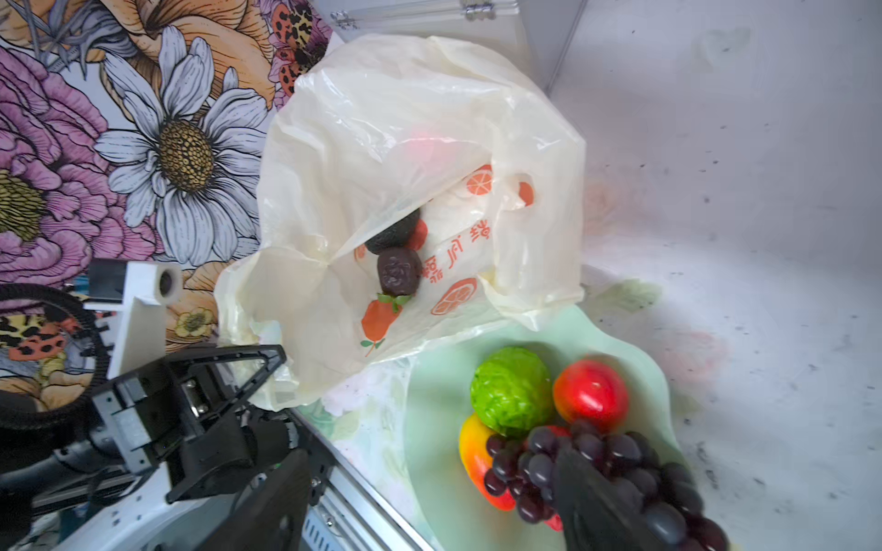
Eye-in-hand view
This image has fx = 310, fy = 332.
Does the dark mangosteen near <398, 270> appear on the left or right relative to the tool tip?
[A] left
[B] right
A

How far are the fingers' ends from the pale-yellow plastic bag near <381, 120>?
[A] 556 mm
[B] 306 mm
B

Would the gripper still be short of the dark mangosteen near <398, 270> after advancing 500 mm in the direction it points?
[A] Yes
[B] No
B

